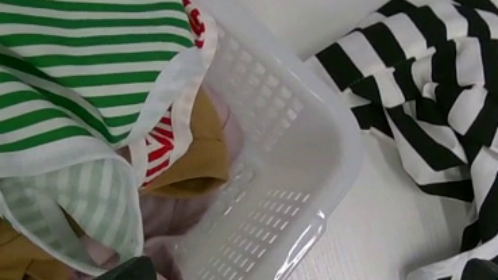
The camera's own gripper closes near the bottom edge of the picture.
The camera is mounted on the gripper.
Prompt: Let me know the depth of the green-and-white striped garment at pixel [41, 49].
A. 493 mm
B. 225 mm
C. 1080 mm
D. 2363 mm
Response: B

Prompt: Give me the depth of the tan garment at pixel [14, 277].
A. 497 mm
B. 830 mm
C. 297 mm
D. 178 mm
Response: C

Prompt: how far till the fingertips are even with the white basket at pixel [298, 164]
A. 93 mm
B. 153 mm
Response: B

Prompt: In order to align with the white basket, should the arm translate left or right?
A. right
B. left
Response: B

Prompt: Compared with the jaws, is the tan garment at pixel [14, 277] on the left or the right?
A. left
B. right
Response: A

